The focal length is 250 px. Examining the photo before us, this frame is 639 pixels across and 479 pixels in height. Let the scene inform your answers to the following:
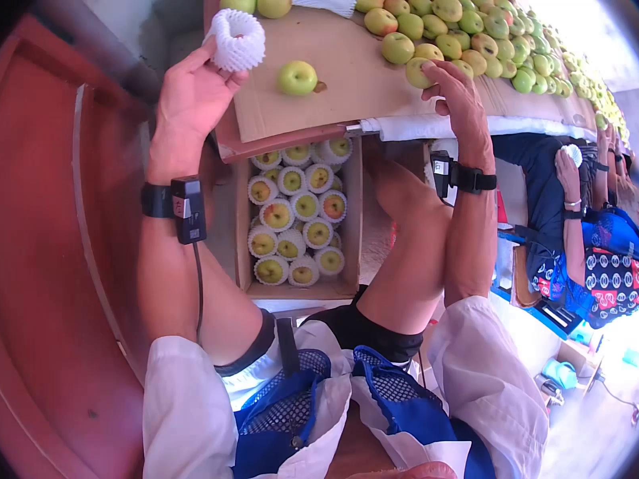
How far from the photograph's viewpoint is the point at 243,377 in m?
0.379

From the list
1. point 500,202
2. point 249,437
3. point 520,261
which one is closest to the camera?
point 249,437

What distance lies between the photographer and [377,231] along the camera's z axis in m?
0.799

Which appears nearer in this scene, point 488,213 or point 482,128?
point 482,128

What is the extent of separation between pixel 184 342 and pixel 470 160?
1.451 feet

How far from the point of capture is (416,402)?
228mm

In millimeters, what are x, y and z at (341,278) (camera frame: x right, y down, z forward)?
(58, 103, 640)

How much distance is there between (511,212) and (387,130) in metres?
0.674

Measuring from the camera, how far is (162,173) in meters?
0.210

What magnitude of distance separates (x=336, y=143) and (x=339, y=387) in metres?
0.493

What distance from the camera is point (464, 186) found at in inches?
11.61

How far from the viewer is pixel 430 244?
1.202 feet

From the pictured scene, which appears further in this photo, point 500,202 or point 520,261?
point 500,202

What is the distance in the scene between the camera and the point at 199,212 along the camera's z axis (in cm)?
21.8

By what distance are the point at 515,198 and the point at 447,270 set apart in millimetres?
603

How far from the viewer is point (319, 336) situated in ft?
1.495

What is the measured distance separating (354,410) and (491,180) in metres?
0.360

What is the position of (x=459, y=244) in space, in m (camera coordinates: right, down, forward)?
(0.204, 0.005, 0.315)

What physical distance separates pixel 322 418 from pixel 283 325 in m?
0.285

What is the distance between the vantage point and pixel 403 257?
413mm

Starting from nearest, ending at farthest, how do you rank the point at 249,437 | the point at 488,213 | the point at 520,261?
1. the point at 249,437
2. the point at 488,213
3. the point at 520,261

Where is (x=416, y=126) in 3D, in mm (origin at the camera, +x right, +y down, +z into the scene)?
(160, -189, 354)

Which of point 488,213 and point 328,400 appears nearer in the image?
point 328,400
